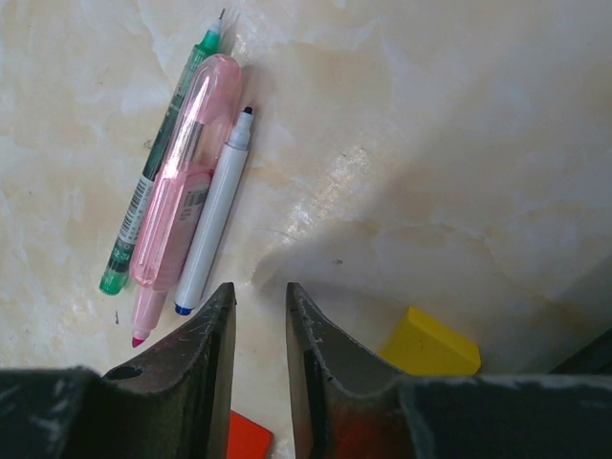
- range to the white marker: 14 centimeters
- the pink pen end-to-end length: 11 centimeters
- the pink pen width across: 2 centimeters
